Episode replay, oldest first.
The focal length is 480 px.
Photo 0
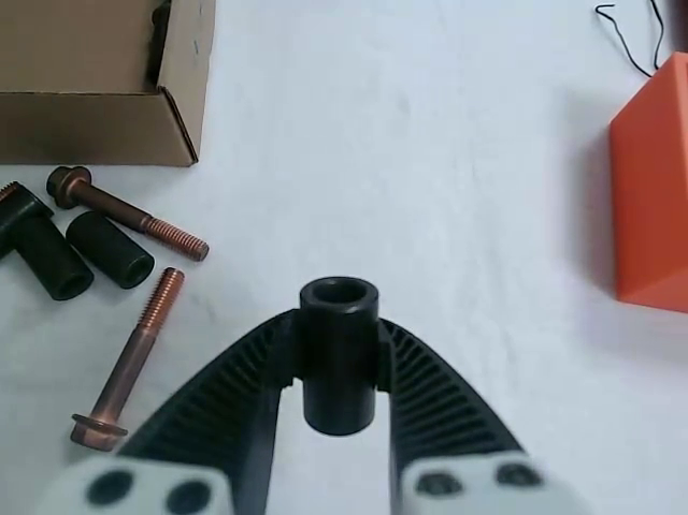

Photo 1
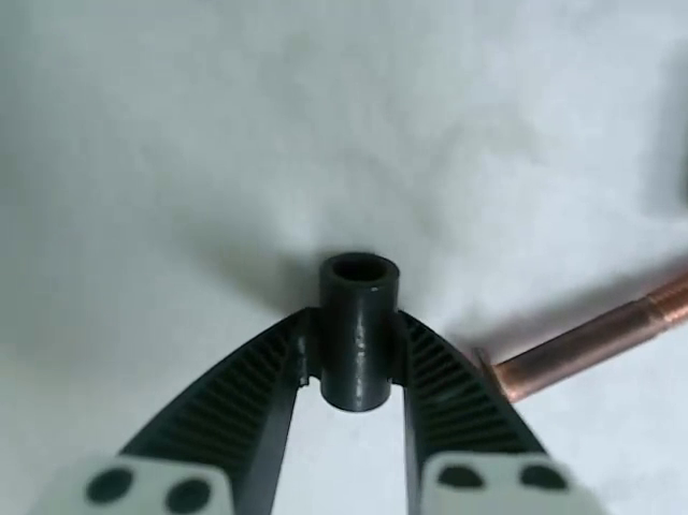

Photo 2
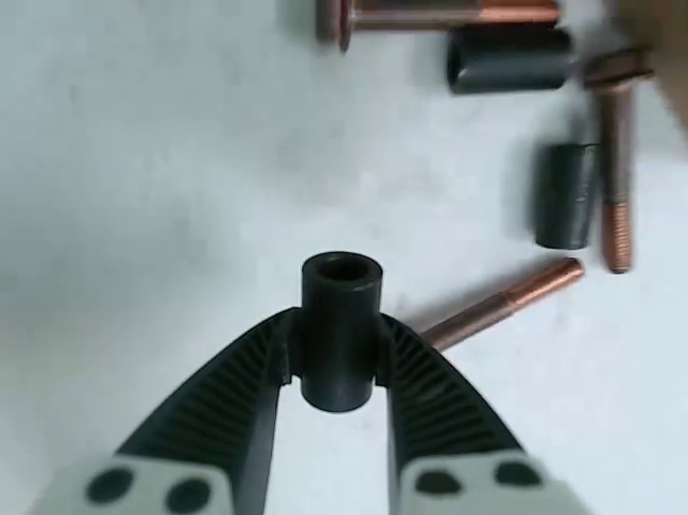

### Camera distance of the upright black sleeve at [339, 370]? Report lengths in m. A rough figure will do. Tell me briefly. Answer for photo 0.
Depth: 0.13 m.

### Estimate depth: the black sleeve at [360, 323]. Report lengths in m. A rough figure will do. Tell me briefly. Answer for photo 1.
Roughly 0.11 m.

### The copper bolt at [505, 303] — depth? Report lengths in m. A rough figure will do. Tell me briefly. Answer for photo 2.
0.17 m from the camera.

